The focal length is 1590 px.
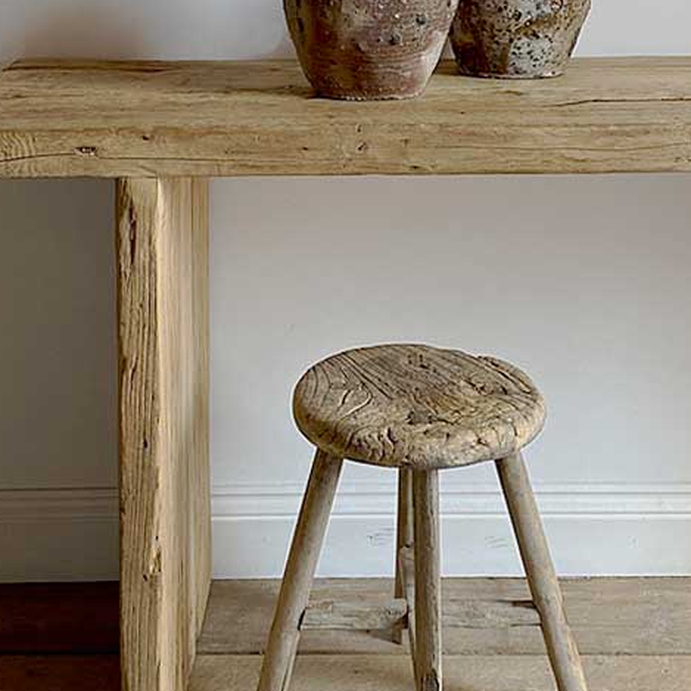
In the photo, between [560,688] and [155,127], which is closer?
[155,127]

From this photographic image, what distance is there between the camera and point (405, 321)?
2.30 metres

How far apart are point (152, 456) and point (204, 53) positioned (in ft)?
2.18

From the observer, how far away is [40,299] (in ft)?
7.53

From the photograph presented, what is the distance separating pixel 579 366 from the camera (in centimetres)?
232

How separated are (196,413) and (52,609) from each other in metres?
0.40

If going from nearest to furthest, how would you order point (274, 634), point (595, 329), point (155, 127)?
point (155, 127) → point (274, 634) → point (595, 329)

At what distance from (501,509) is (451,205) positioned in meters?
0.46

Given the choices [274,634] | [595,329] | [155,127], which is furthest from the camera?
[595,329]

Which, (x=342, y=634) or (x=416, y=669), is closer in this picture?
(x=416, y=669)

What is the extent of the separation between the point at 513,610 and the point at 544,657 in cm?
16

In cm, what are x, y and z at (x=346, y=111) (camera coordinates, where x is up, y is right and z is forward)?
(26, 0, 172)

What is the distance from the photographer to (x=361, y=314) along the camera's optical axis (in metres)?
2.30

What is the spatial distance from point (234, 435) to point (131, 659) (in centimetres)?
56

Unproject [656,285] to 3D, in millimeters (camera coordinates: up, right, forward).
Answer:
(87, 450, 2292)

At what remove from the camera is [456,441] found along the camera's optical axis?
1.71 meters

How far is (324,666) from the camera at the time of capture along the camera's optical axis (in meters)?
2.15

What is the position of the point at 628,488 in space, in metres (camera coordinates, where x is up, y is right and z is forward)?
(-0.21, 0.42, 2.36)

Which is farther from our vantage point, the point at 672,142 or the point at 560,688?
the point at 560,688

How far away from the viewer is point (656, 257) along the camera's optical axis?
2.28m

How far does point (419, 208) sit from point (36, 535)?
74 centimetres

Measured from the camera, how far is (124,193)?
168cm

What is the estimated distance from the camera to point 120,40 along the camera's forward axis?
218cm
